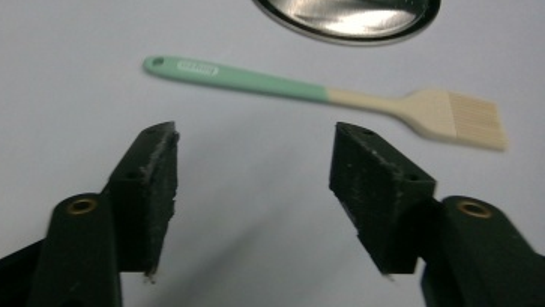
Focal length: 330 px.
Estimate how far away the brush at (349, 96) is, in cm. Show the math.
Actual span ≈ 20.6 cm
Edges: (152, 57), (503, 127)
Apparent span = √((503 - 152)² + (127 - 57)²) = 358 px
Distance = focal length × actual span / apparent span = 330 × 20.6 / 358 = 19.0 cm
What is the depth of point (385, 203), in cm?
7.4
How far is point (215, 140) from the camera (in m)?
0.177
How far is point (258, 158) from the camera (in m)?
0.171
